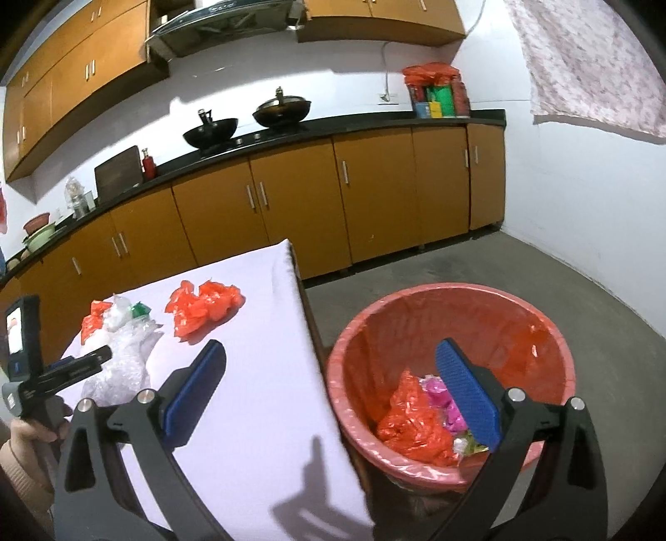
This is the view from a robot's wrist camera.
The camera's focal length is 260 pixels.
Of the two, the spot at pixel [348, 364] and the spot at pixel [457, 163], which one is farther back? The spot at pixel [457, 163]
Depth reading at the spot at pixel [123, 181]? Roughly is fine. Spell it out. Four feet
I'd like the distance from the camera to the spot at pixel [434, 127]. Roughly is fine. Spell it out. Four feet
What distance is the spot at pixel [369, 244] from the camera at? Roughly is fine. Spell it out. Four feet
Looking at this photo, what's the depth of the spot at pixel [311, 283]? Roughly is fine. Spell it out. Five feet
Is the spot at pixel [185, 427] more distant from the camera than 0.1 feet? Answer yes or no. Yes
